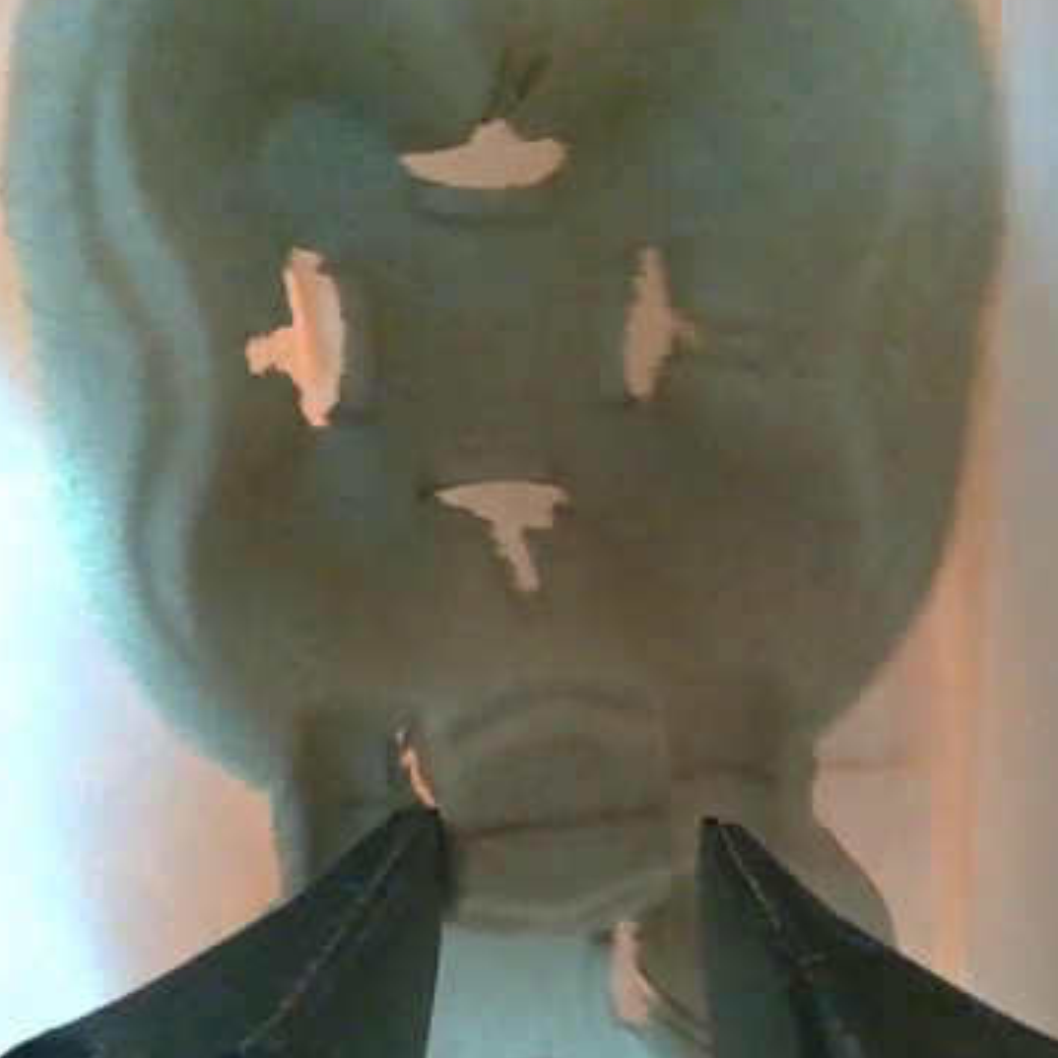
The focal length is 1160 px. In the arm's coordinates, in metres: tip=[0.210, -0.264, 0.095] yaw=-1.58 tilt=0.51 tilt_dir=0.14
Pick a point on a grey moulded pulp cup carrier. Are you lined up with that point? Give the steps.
Grey moulded pulp cup carrier: at (512, 421)
Going straight down, the gripper lands at: (566, 836)
Error right in the image ~ -0.010 m
Error up in the image ~ 0.049 m
Image right, in the arm's axes = (cos(yaw), sin(yaw)) = (cos(-1.58), sin(-1.58)) = (-0.009, -1.000)
Image up, in the arm's axes = (-sin(yaw), cos(yaw)) = (1.000, -0.009)
Move = error right * image right + error up * image up = -0.010 * (-0.009, -1.000) + 0.049 * (1.000, -0.009) = (0.049, 0.010) m
Target = tip + move = (0.210, -0.264) + (0.049, 0.010) = (0.259, -0.254) m
Length of the move = sqrt(0.049**2 + 0.010**2) = 0.050 m
Lined up (within 0.02 m)? 0.050 >= 0.02, so no
